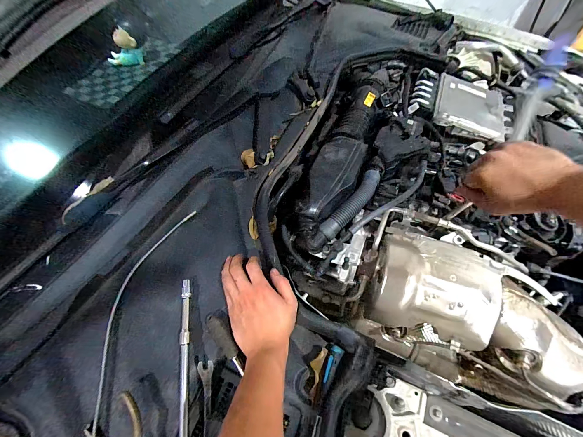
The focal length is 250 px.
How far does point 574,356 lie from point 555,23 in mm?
1913

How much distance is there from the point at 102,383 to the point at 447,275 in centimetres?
55.6

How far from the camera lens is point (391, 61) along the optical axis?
29.91 inches

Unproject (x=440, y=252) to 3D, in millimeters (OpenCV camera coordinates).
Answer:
(279, 64, 477)

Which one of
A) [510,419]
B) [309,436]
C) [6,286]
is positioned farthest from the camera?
[510,419]

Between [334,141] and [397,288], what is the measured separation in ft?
1.06

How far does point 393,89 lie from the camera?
0.66 m

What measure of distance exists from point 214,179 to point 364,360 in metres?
0.40

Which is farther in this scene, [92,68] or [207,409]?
[92,68]

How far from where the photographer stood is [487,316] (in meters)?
0.43

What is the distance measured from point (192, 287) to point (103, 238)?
201 mm

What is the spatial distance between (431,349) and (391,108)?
0.56 meters

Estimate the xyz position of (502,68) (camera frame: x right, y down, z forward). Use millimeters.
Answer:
(724, -515, 873)

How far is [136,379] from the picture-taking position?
36.4cm

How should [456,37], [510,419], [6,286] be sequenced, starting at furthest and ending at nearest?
[456,37] > [510,419] > [6,286]

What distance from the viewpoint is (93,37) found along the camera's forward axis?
22.72 inches

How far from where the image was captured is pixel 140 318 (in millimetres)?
392

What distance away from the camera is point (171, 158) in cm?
50.2

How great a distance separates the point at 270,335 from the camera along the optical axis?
0.35 metres

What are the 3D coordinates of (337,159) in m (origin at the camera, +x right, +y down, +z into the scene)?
(0.092, -0.119, 0.515)

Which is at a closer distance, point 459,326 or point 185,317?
point 185,317

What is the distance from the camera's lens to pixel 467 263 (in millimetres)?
462

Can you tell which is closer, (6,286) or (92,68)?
(6,286)
